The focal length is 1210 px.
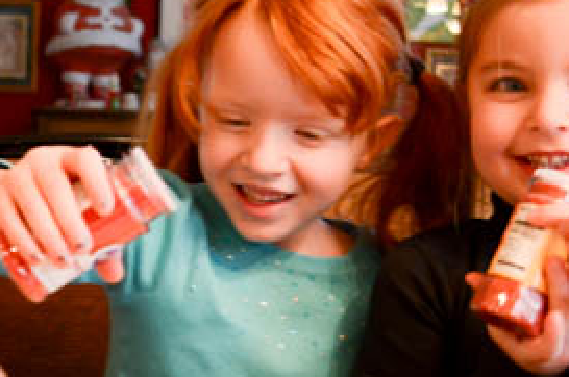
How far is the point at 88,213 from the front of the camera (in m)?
0.87

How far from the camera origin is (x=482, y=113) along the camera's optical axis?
128cm

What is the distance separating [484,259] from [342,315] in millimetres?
166

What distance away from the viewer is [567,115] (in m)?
1.23

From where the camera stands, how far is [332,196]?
127cm

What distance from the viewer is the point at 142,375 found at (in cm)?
130

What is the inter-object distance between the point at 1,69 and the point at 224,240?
4.58 meters

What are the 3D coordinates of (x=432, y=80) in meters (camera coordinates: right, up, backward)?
(0.16, 0.12, -1.40)

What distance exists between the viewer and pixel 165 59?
1373 millimetres

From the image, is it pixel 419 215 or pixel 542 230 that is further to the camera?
pixel 419 215

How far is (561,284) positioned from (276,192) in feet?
1.03

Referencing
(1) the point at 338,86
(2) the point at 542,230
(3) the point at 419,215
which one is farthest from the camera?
(3) the point at 419,215

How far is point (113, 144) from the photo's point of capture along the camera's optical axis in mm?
2140

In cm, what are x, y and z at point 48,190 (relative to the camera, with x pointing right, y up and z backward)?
(-18, 0, -89)

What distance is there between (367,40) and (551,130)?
21 cm

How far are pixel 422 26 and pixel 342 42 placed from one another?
456cm

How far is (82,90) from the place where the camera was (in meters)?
5.40

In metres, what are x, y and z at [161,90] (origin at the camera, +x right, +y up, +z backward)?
(-0.14, 0.11, -1.38)

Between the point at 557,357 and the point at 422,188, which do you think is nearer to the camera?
the point at 557,357

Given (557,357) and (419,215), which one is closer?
(557,357)

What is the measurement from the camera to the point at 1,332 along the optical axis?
1586mm

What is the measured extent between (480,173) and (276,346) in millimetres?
293

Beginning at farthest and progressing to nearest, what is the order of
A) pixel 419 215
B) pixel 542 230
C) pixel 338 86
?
pixel 419 215 > pixel 338 86 > pixel 542 230
